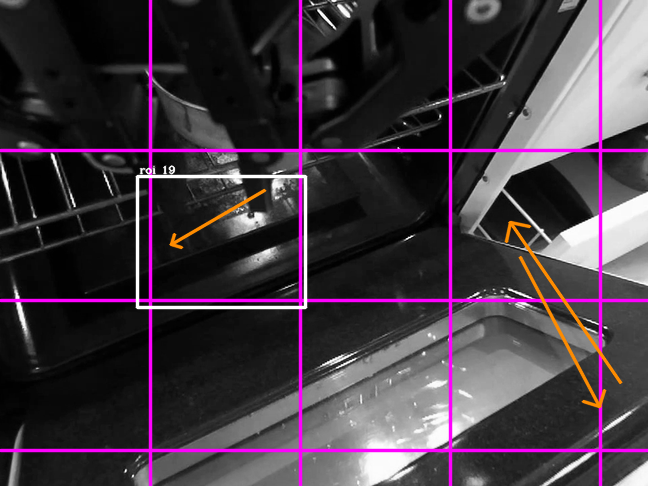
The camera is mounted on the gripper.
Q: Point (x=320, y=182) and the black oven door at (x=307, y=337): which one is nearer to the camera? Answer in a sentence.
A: Checking point (x=320, y=182) against the black oven door at (x=307, y=337), the one with less depth is the black oven door at (x=307, y=337).
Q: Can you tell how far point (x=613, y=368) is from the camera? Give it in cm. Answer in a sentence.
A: The camera sees point (x=613, y=368) at a depth of 38.9 centimeters.
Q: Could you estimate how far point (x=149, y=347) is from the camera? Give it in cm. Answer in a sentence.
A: The depth of point (x=149, y=347) is 55.8 centimeters.
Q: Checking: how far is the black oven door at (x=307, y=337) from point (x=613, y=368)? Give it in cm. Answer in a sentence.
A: The distance of the black oven door at (x=307, y=337) from point (x=613, y=368) is about 27.1 centimeters.
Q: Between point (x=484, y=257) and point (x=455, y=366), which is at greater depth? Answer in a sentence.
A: In this photo, of point (x=484, y=257) and point (x=455, y=366), the more distant one is point (x=484, y=257).
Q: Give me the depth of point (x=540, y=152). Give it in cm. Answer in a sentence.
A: Point (x=540, y=152) appears at a camera distance of 70.7 centimeters.
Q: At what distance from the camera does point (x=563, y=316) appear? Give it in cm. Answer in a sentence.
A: From the lens, point (x=563, y=316) is about 47.8 centimeters away.
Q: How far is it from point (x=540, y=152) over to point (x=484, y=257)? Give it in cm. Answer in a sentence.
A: The segment joining point (x=540, y=152) and point (x=484, y=257) has a length of 20.4 centimeters.
